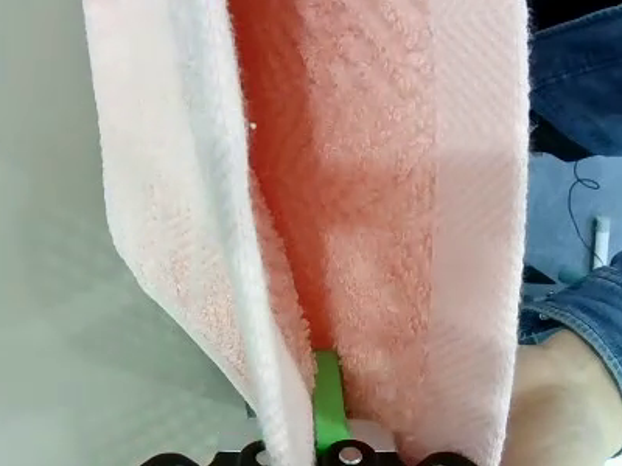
<question>Check whether the surface at (92, 137) lies at a greater depth than the surface at (554, 221). Return a boolean.</question>
<answer>False</answer>
<question>Estimate, in the real 3D scene, the distance from the surface at (554, 221) to the surface at (568, 205). A rough figure will do.</question>
<answer>0.08 m</answer>
<question>What margin of depth does the surface at (568, 205) have over the surface at (131, 445)? A rough figure will do.</question>
<answer>1.23 m</answer>
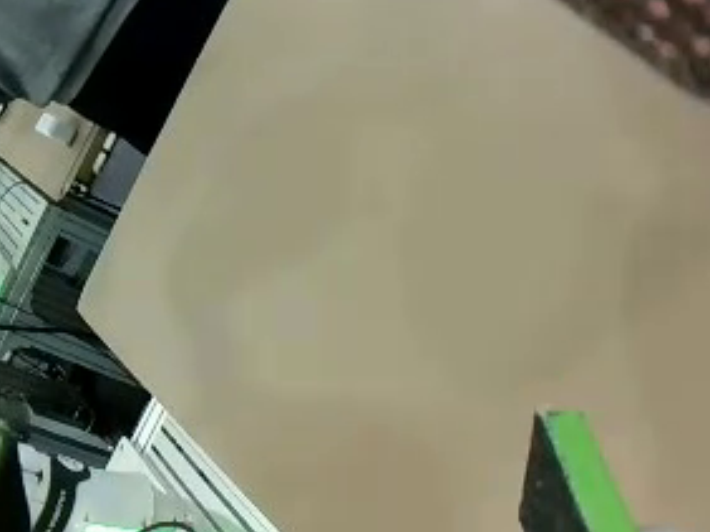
<question>Check whether the surface at (76, 361) lies at a greater depth than the surface at (28, 296). Return a boolean.</question>
<answer>True</answer>
<question>Estimate, in the real 3D scene, the distance from the surface at (76, 361) to the surface at (137, 202). A rough figure will do.</question>
<answer>1.34 m</answer>
<question>What margin of depth does the surface at (338, 331) have over the surface at (648, 399)? A rough figure will do.</question>
<answer>0.25 m</answer>
